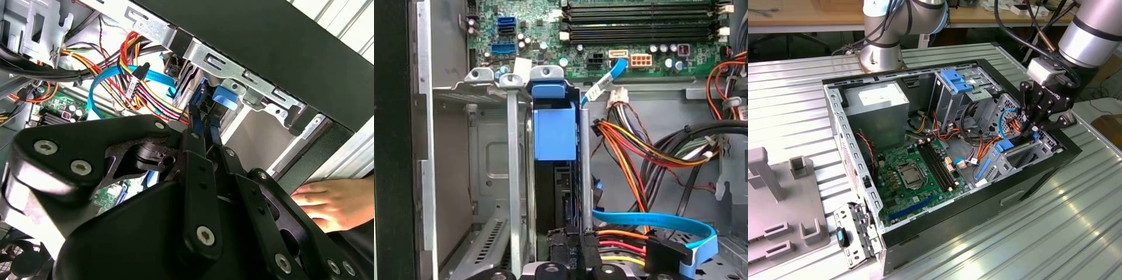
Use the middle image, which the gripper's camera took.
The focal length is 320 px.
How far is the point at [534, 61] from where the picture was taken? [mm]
305 millimetres.
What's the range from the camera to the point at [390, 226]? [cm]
15.1 centimetres.
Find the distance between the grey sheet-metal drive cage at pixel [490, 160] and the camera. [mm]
324 millimetres.
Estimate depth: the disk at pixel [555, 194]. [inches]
6.8 inches.
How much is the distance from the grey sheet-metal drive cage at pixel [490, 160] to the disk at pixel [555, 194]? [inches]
6.5 inches.
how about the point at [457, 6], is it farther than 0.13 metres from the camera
Yes.
